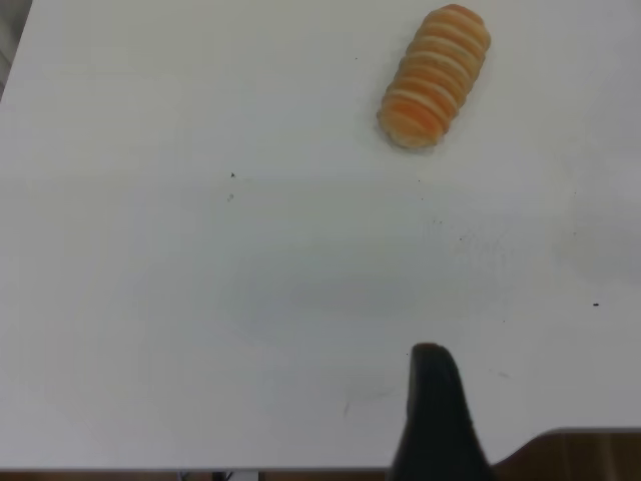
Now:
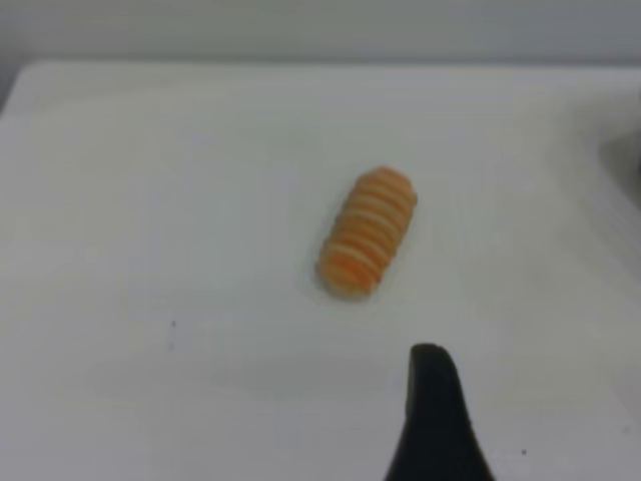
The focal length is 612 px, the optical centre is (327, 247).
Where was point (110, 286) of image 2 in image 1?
[166, 137]
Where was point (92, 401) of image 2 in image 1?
[155, 249]
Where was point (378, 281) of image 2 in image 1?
[446, 131]
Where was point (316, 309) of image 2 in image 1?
[378, 161]
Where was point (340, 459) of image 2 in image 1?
[402, 307]
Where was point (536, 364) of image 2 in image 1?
[616, 216]
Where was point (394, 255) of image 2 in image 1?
[464, 102]
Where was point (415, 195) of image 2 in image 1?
[488, 36]
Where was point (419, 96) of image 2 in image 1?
out of view
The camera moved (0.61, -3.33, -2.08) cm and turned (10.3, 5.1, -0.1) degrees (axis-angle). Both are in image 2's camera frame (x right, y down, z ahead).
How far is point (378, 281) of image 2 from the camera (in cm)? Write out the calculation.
Match in image 1: (446, 131)
Lens distortion: small
With the camera's turn undone = (446, 131) rotated by (-10.3, -5.1, 0.1) degrees = (389, 243)
Parallax in y = 243 - 281 = -38 px
Pixels from centre = 243 - 247 = -4 px
Depth = (focal length × move down - pixels from centre × move ahead) / parallax = (612 × (-3.33) - (-4) × (-2.08)) / (-38) = (-2037.96 - 8.32) / (-38) = -2046.28 / (-38) = 53.8 cm
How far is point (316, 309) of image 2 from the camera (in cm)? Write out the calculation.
Match in image 1: (378, 161)
Lens distortion: small
With the camera's turn undone = (378, 161) rotated by (-10.3, -5.1, 0.1) degrees = (323, 272)
Parallax in y = 272 - 309 = -37 px
Pixels from centre = 272 - 247 = 25 px
Depth = (focal length × move down - pixels from centre × move ahead) / parallax = (612 × (-3.33) - 25 × (-2.08)) / (-37) = (-2037.96 - (-52)) / (-37) = -1985.96 / (-37) = 53.7 cm
